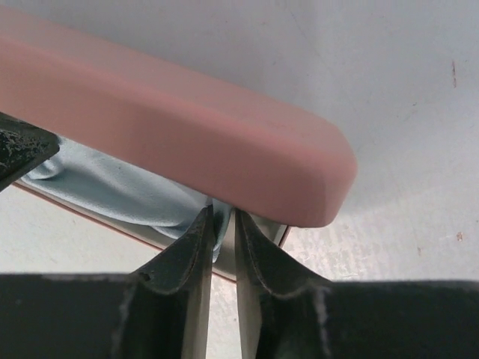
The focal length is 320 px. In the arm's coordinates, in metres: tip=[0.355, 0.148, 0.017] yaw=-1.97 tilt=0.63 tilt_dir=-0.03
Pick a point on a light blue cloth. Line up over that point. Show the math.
Light blue cloth: at (88, 179)
Going straight down, the gripper lands at: (224, 214)
Gap right in the image ≈ -0.071 m
Gap up in the image ≈ 0.012 m
Image right, in the arm's axes = (cos(yaw), sin(yaw)) = (cos(-1.97), sin(-1.97)) = (-0.389, -0.921)
Image up, in the arm's axes = (-sin(yaw), cos(yaw)) = (0.921, -0.389)
Move = gap right × image right + gap up × image up = -0.071 × (-0.389, -0.921) + 0.012 × (0.921, -0.389) = (0.039, 0.061) m
Goal = tip + move = (0.355, 0.148) + (0.039, 0.061) = (0.394, 0.209) m
Distance to move = √(0.039² + 0.061²) = 0.072 m
Already lined up (within 0.02 m)? 0.072 ≥ 0.02, so no
